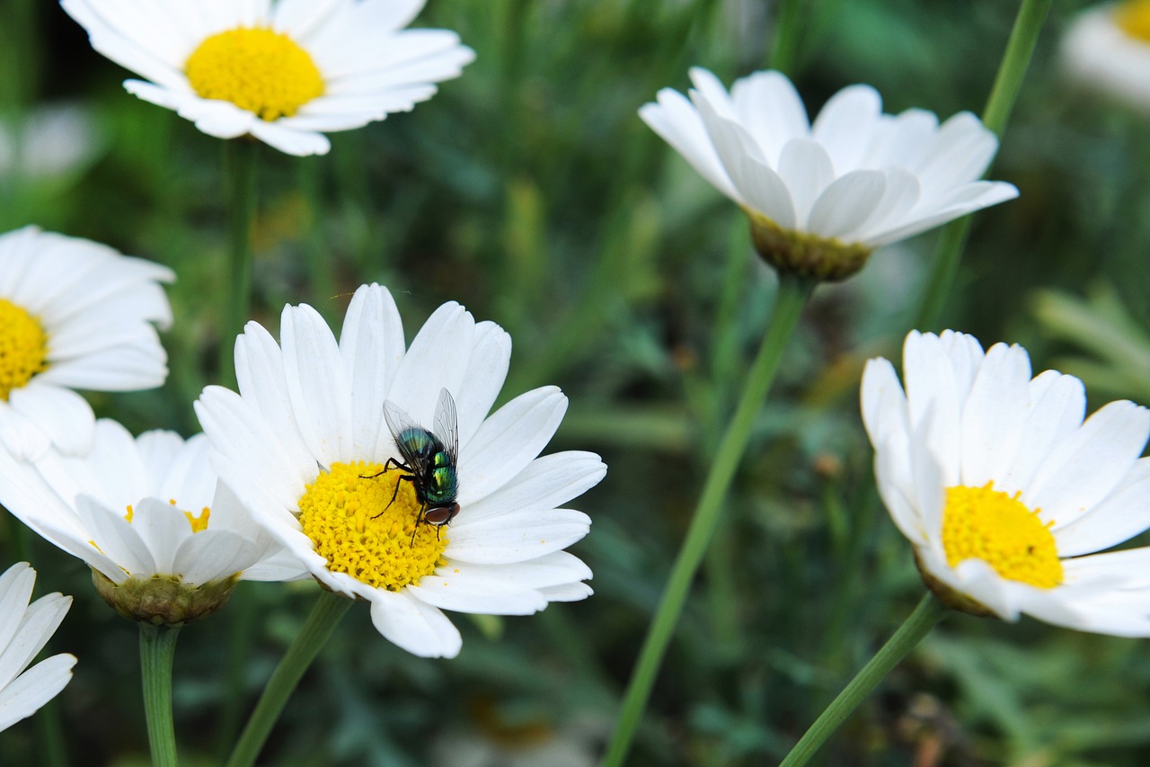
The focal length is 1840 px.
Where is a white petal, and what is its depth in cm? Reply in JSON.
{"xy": [369, 361], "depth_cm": 12.8}
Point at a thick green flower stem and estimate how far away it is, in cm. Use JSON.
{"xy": [237, 248], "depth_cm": 14.3}
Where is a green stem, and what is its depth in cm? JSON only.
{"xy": [710, 509], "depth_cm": 14.0}
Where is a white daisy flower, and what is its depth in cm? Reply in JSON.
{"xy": [375, 499], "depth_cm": 12.6}
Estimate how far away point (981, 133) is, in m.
0.145
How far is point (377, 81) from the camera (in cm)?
15.2
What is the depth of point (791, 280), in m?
0.144
